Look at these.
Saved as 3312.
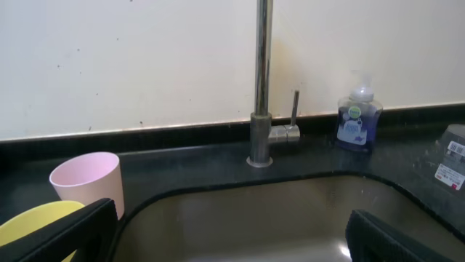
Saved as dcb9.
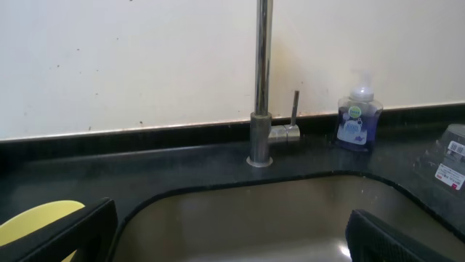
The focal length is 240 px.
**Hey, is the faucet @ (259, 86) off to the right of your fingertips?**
Yes

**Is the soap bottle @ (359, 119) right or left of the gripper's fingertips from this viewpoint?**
Right

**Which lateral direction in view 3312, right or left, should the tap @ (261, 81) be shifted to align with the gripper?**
Left

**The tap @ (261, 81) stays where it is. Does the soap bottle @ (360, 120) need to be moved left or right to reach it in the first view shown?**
Left

